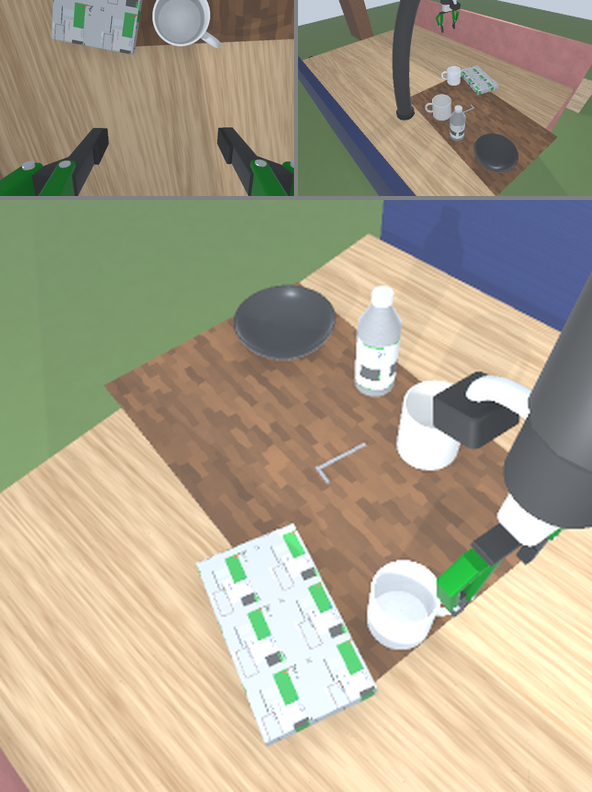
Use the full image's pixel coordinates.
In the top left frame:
Question: Compute the distance between the fingertips and the mug.
Answer: That's about 11.7 inches.

